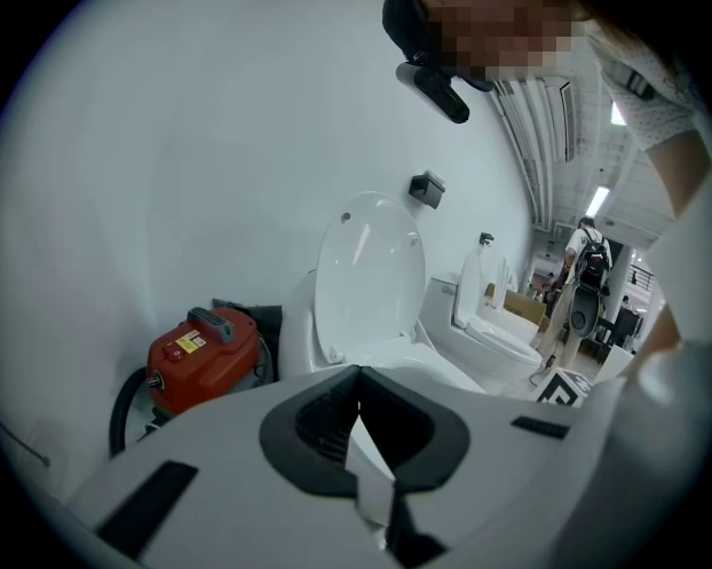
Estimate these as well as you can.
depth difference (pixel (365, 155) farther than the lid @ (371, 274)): 8.5 inches
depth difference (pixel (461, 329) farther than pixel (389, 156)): 5.1 inches
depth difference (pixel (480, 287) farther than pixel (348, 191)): 14.2 inches
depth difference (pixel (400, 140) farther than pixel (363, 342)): 10.8 inches
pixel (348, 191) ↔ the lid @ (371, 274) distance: 17.4 inches
